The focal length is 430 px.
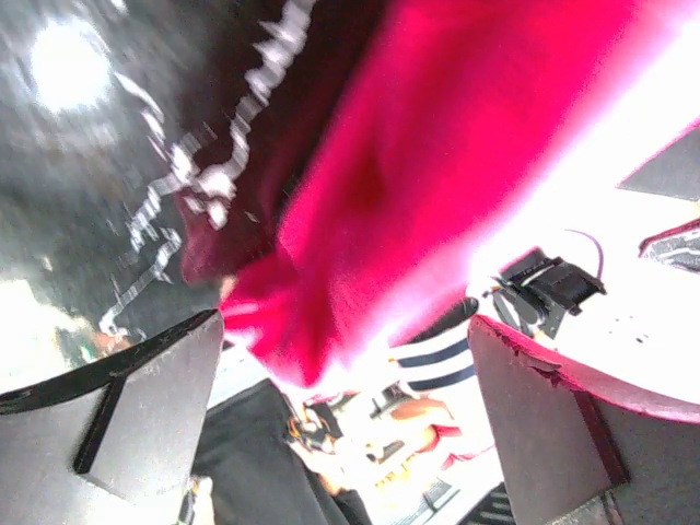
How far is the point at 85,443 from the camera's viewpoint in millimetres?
73

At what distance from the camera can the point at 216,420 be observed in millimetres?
968

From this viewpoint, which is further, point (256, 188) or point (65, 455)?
point (256, 188)

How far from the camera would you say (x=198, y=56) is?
63mm

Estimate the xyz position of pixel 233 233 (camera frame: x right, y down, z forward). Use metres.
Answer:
(-0.036, -0.010, 0.128)

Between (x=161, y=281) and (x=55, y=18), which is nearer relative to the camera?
(x=55, y=18)

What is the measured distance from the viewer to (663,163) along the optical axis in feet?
0.875

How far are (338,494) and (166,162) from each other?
42.36 inches

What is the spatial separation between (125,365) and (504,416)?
0.317 feet

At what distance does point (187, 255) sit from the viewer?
0.412 ft

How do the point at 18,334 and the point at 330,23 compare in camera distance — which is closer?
the point at 330,23

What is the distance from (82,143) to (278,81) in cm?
3.4

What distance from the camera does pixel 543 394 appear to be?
3.70 inches

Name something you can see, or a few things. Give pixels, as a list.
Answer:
- pink cloth (438, 164)

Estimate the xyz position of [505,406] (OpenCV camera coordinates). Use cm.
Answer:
(4.2, 3.8, 11.6)

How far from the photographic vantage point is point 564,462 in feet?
0.276

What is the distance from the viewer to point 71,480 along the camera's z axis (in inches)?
2.75

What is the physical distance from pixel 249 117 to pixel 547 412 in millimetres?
87
